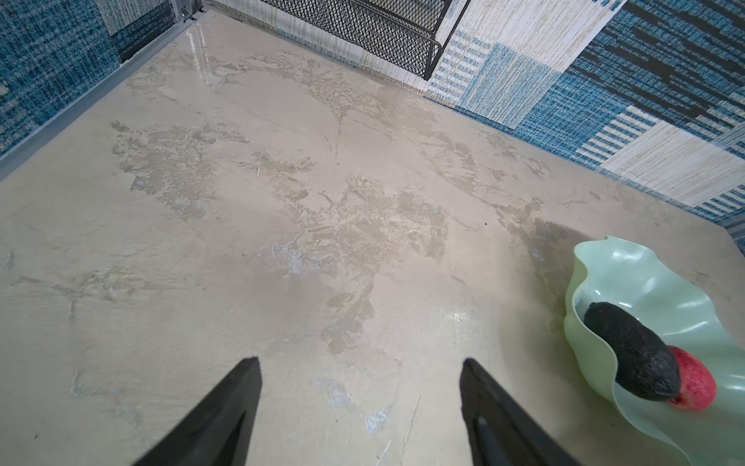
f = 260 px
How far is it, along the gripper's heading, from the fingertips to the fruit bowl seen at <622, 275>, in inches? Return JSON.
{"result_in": 8.3}
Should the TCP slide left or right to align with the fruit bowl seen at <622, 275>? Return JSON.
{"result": "right"}
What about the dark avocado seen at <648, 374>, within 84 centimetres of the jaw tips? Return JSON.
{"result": true}
